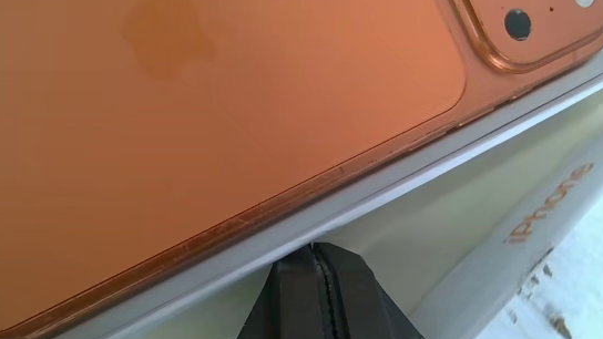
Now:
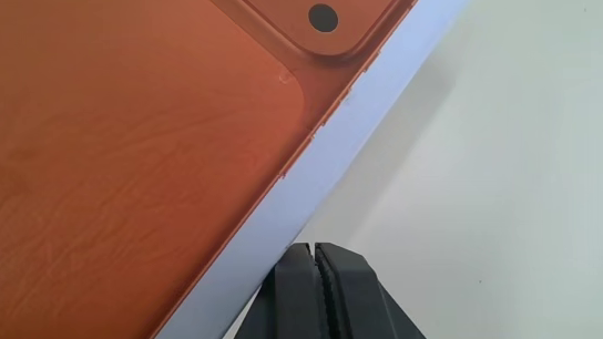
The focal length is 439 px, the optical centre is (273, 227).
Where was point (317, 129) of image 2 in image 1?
moved
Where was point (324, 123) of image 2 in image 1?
moved
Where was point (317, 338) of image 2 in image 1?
on the gripper
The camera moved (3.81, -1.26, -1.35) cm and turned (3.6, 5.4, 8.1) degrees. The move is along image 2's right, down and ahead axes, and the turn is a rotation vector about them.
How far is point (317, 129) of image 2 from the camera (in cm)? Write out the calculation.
Same point in image 1: it moved, so can't triangulate
Depth ≈ 8.9 cm
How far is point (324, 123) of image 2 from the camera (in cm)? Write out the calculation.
Same point in image 1: it moved, so can't triangulate
Depth ≈ 8.9 cm
